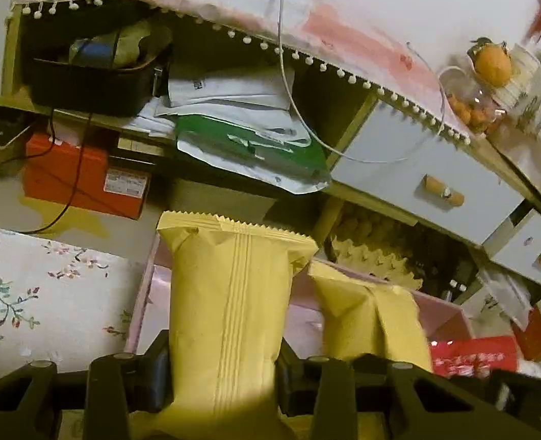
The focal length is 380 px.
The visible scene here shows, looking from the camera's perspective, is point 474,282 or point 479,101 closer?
point 479,101

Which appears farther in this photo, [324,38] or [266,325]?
[324,38]

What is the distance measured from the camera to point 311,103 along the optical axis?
681 mm

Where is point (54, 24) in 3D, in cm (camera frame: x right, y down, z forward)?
(-28.0, -27.5, 40.7)

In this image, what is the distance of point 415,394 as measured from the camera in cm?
7.7

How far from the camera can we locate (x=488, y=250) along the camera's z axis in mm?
815

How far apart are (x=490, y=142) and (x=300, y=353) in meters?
0.906

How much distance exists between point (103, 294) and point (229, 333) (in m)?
0.110

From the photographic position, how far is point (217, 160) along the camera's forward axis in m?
0.536

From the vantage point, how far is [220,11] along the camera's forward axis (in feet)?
1.470

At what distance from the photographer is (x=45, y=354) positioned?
155 mm

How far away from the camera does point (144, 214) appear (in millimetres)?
684

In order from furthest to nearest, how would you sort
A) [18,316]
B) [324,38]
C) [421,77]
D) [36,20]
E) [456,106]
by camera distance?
[456,106] → [421,77] → [324,38] → [36,20] → [18,316]

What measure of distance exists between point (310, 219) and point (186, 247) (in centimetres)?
72.0

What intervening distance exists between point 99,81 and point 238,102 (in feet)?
0.710

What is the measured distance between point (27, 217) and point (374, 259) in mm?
759

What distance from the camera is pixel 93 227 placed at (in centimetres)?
61.4

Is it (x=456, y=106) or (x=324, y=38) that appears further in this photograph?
(x=456, y=106)

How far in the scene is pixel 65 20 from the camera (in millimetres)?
406

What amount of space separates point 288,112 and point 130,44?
28.5 cm

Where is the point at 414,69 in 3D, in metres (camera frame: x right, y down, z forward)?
(0.256, -0.263, 0.596)

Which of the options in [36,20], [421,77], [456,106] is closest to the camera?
[36,20]

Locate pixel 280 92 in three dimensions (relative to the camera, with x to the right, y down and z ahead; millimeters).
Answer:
(20, -210, 602)
